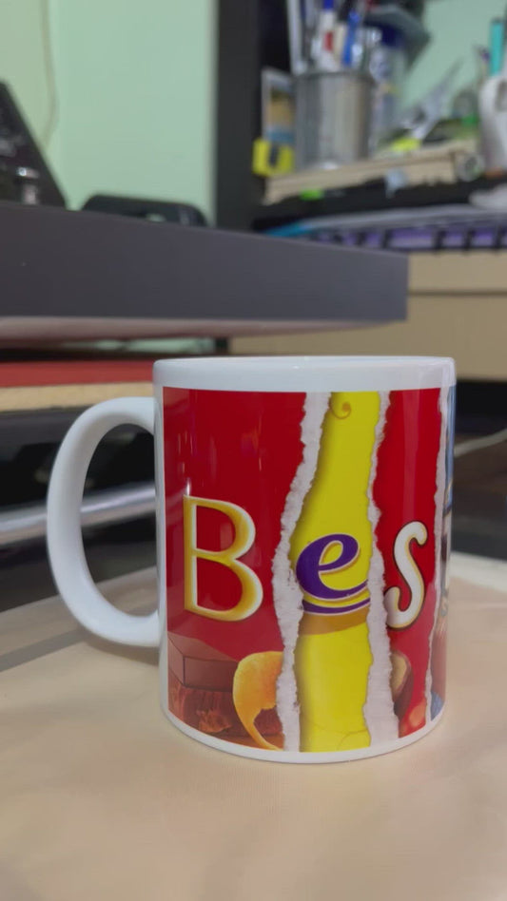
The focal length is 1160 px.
<question>The length of the mug rim is what (cm)? Round it.</question>
<answer>8 cm</answer>
<question>What's the pen holder at pixel 333,118's width (cm)? Round it.</question>
<answer>8 cm</answer>
<question>Need the farther of the pen holder at pixel 333,118 and the mug at pixel 284,550 from the camera.</question>
<answer>The pen holder</answer>
<question>Of the mug rim and the mug handle, which sits deeper in the scene?</question>
<answer>The mug handle</answer>
